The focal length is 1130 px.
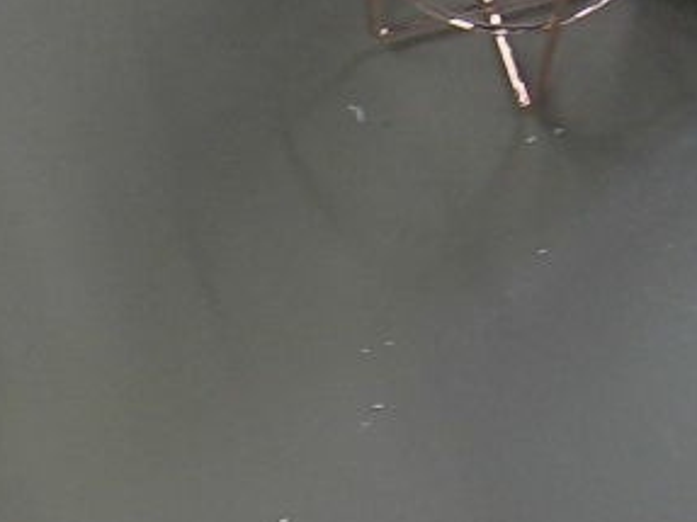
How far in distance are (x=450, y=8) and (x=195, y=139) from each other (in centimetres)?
10.2

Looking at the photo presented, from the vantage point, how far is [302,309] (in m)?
0.381

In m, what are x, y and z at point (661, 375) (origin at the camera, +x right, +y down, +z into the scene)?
(0.101, 0.037, 0.369)

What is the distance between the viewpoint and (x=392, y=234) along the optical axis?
0.389 m

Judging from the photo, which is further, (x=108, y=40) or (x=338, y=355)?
(x=108, y=40)

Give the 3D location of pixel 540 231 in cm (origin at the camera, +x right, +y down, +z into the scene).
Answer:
(6.4, -0.9, 38.7)

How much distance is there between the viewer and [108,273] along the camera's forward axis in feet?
1.272

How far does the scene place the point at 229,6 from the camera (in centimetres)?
42.1

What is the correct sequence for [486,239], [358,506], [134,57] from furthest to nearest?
1. [134,57]
2. [486,239]
3. [358,506]

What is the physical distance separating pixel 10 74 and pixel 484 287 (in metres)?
0.189

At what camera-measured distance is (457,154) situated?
0.398 metres

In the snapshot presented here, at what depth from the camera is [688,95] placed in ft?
1.320

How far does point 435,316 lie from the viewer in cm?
37.8

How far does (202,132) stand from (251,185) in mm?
27

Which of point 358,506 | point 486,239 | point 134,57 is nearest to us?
point 358,506

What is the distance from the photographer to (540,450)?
36.2 cm

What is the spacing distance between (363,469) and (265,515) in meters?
0.035

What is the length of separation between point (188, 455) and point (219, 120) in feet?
0.396

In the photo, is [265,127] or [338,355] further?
[265,127]

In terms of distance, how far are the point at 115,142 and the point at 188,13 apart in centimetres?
5.6

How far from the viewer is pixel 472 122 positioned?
402 millimetres

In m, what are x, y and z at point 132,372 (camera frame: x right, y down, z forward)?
(-0.073, 0.037, 0.375)
